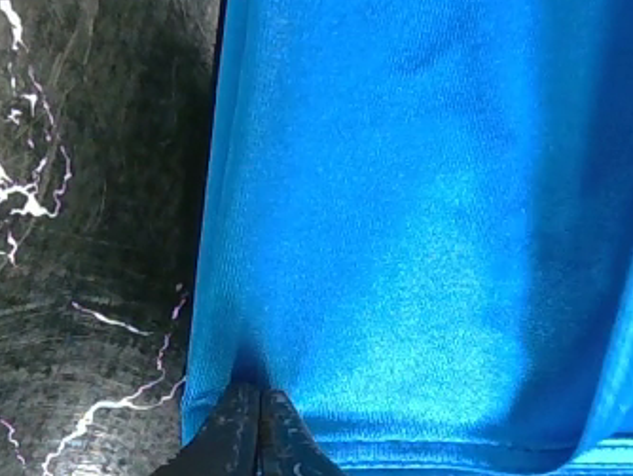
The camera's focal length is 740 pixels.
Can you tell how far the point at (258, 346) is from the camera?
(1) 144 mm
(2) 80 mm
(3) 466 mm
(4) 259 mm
1
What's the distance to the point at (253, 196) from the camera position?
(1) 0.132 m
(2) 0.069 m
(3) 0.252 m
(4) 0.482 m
1
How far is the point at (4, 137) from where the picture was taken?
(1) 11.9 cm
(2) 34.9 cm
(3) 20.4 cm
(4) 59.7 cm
1
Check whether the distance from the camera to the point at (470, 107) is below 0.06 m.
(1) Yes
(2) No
2
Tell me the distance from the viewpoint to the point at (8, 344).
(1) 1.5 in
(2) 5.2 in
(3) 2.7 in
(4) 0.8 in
2
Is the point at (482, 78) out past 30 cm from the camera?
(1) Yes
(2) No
2
